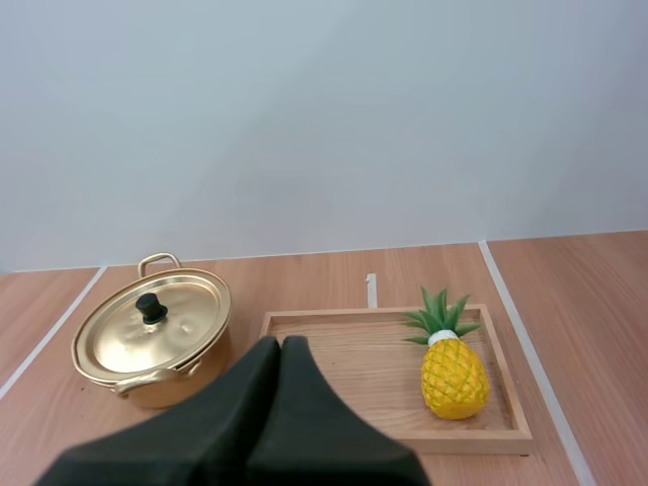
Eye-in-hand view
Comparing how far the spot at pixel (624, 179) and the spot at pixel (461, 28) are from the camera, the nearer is the spot at pixel (461, 28).
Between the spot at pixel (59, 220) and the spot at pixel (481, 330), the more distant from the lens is the spot at pixel (59, 220).
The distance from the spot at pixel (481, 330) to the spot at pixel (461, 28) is 32.8 centimetres.
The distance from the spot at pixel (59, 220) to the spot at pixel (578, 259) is 76.4 centimetres.
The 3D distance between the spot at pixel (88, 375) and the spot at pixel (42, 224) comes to 37.1 centimetres.
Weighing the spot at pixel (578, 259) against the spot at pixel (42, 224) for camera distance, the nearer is the spot at pixel (578, 259).
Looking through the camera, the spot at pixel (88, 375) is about 37.2 centimetres away.
